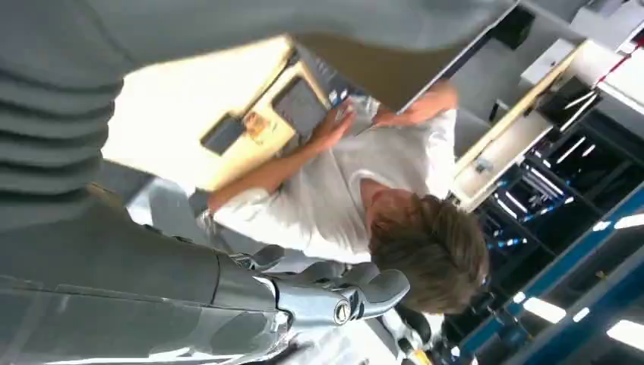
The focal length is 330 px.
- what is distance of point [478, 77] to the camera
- 259.8 centimeters
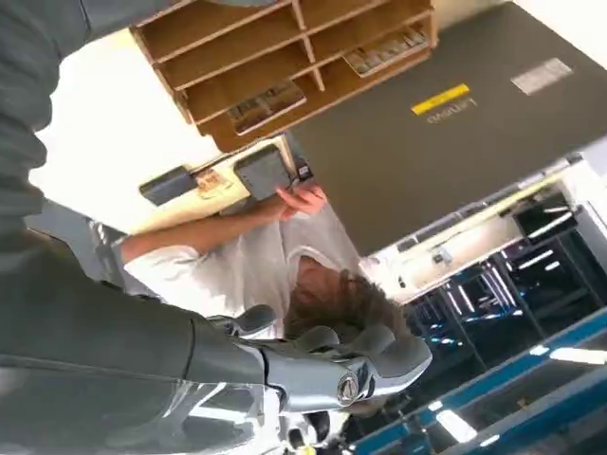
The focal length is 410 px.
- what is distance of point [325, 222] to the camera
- 86.1 centimeters
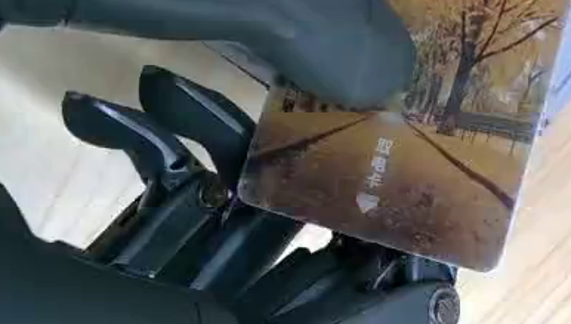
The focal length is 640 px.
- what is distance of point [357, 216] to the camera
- 12.6 centimeters
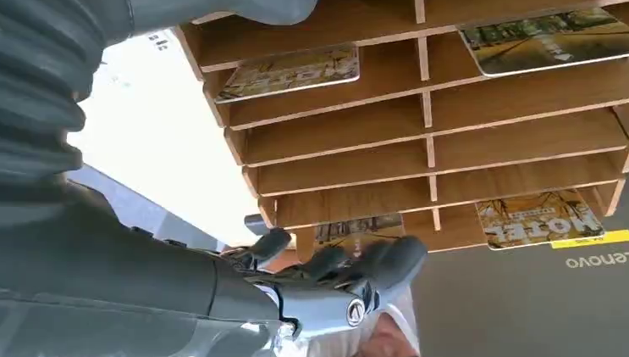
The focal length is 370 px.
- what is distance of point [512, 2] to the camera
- 14.4 centimeters
